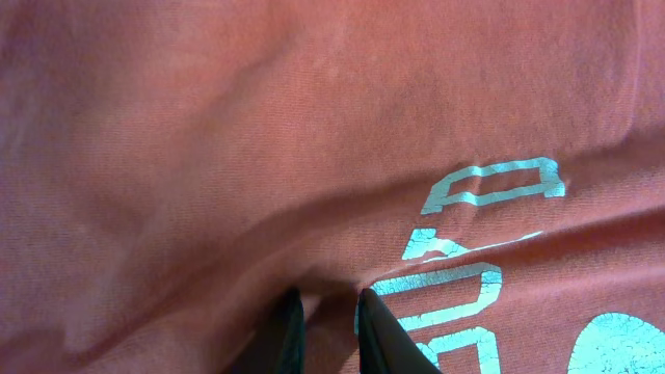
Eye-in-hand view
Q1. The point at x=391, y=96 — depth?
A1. 4.5 inches

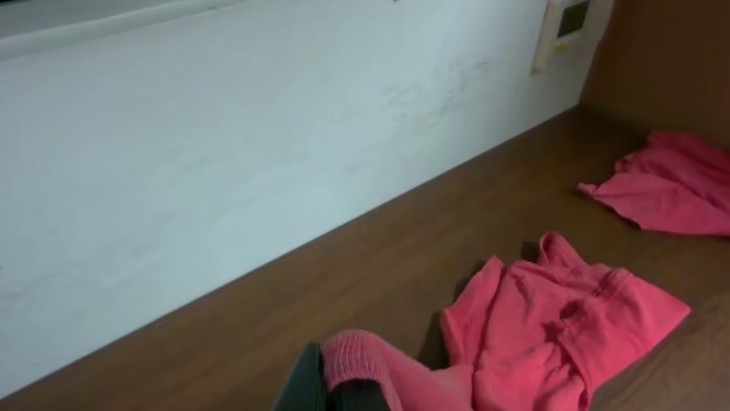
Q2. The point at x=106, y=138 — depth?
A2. 17.0 inches

